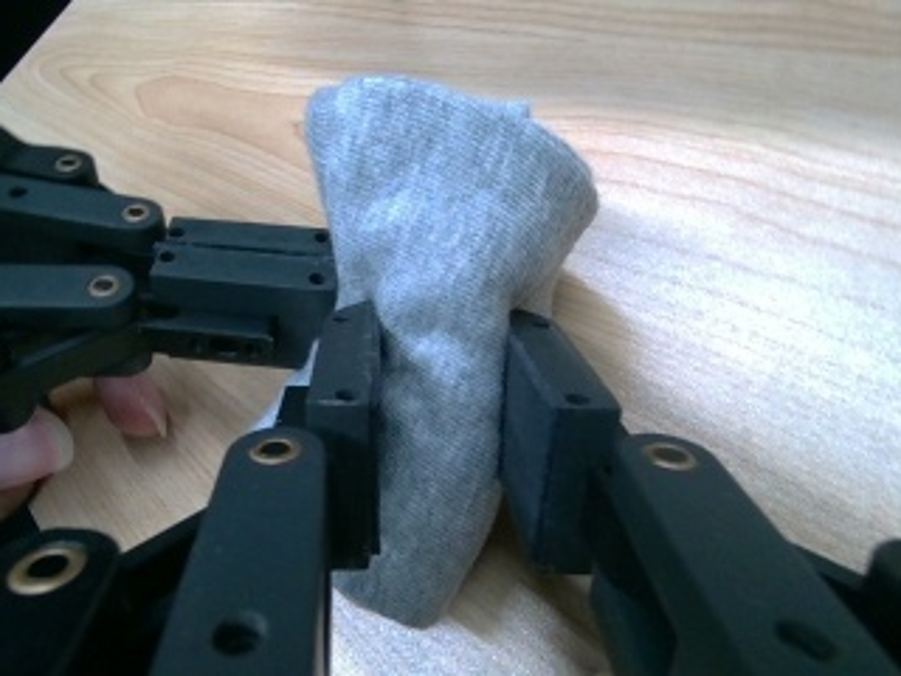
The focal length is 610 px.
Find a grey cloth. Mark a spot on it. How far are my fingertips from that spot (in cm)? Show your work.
Where the fingertips would meet: at (433, 373), depth ≈ 11.2 cm
Grey cloth: at (457, 192), depth ≈ 8.2 cm
Forward = object depth − fingertip depth = 8.2 − 11.2 = -3.0 cm
Right of the fingertips ≈ 0.1 cm
Down from the fingertips ≈ -2.6 cm
Straight-line distance = √(forward² + right² + down²) = √((-3.0)² + 0.1² + (-2.6)²) = 4.0 cm
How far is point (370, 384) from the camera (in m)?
0.070
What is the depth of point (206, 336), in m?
0.105
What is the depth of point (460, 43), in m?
0.176
